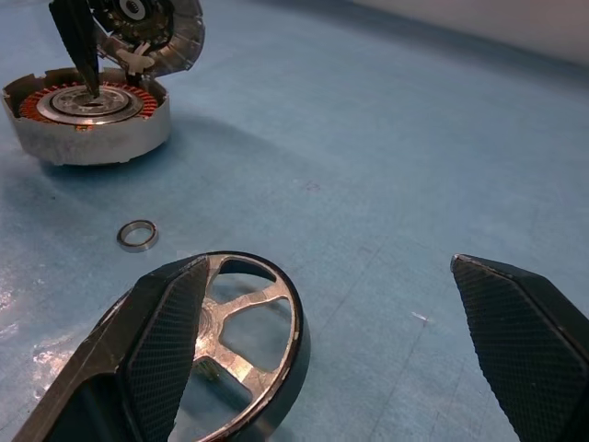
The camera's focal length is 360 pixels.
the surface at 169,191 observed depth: 0.229 m
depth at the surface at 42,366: 0.151 m
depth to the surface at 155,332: 0.070 m
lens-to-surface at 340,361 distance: 0.161 m
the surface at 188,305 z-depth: 0.087 m
